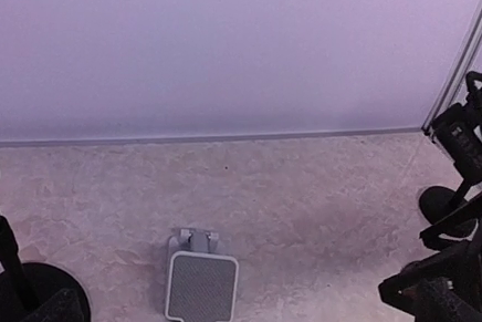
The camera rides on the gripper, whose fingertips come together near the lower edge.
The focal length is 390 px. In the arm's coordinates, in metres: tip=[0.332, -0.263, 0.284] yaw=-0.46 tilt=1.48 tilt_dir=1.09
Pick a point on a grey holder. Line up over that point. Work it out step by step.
Grey holder: at (202, 279)
Spot straight below the gripper: below the picture
Error right in the picture ≈ 0.012 m
Error up in the picture ≈ 0.163 m
Picture right, in the arm's axes = (cos(yaw), sin(yaw)) = (cos(-0.46), sin(-0.46)) = (0.896, -0.444)
Picture up, in the arm's axes = (-sin(yaw), cos(yaw)) = (0.444, 0.896)
Move = error right × picture right + error up × picture up = 0.012 × (0.896, -0.444) + 0.163 × (0.444, 0.896) = (0.083, 0.141) m
Target = tip + move = (0.332, -0.263) + (0.083, 0.141) = (0.415, -0.122) m
Distance to move = √(0.083² + 0.141²) = 0.164 m
Lined up before the move (within 0.02 m)? 0.164 ≥ 0.02, so no
